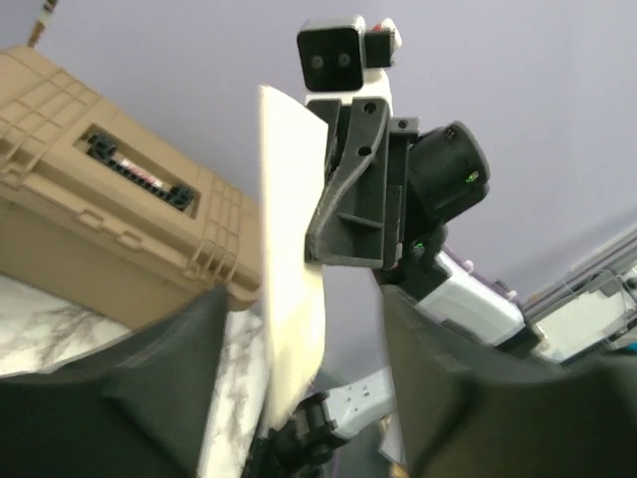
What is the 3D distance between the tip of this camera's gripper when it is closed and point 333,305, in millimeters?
749

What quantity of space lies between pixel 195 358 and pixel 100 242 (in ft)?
1.43

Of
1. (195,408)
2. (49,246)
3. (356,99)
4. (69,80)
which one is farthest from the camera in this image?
(69,80)

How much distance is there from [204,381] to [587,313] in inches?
35.17

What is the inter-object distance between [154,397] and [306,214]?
10.1 centimetres

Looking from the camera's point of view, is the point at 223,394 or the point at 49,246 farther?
the point at 223,394

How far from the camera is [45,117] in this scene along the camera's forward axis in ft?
1.49

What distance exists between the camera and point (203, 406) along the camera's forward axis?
0.389 feet

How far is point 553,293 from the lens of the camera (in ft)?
2.59

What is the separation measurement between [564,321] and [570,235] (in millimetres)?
180

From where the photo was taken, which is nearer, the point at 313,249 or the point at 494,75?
the point at 313,249

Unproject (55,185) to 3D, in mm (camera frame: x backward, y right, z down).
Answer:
(-438, -302, -66)

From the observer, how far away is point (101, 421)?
64 millimetres

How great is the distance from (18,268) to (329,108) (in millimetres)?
507

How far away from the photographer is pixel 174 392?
0.314 ft

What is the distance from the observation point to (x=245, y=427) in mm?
649

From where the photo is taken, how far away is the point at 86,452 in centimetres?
6.3

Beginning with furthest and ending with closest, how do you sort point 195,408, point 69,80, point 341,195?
1. point 69,80
2. point 341,195
3. point 195,408

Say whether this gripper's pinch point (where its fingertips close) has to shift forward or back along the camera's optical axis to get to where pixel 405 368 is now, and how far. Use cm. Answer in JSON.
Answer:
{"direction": "back", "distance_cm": 4.0}

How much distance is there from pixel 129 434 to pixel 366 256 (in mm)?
163

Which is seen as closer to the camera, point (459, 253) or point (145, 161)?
point (145, 161)

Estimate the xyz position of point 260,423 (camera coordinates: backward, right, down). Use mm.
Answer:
(-679, -108, 314)

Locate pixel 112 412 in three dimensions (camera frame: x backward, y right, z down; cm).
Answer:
(-6.8, -3.7, 3.0)

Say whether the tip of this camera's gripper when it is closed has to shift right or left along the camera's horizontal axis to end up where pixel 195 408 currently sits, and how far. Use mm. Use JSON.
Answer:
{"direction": "left", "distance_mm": 29}

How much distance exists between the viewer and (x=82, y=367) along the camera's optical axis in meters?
0.07

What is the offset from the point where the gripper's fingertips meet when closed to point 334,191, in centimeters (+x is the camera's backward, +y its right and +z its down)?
(-3.9, 1.3, -4.4)

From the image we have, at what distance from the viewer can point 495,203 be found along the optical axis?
75.9 centimetres
